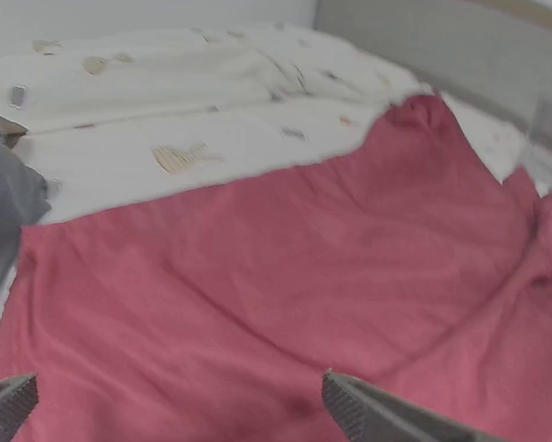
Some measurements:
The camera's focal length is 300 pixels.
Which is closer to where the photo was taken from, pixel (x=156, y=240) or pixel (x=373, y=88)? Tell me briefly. Pixel (x=156, y=240) is closest.
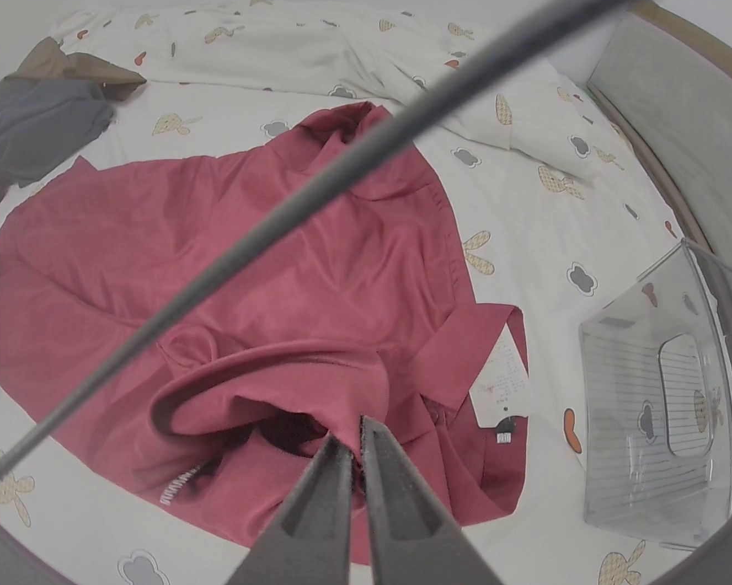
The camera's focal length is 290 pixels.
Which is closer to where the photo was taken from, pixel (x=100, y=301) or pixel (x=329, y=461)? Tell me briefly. Pixel (x=329, y=461) is closest.
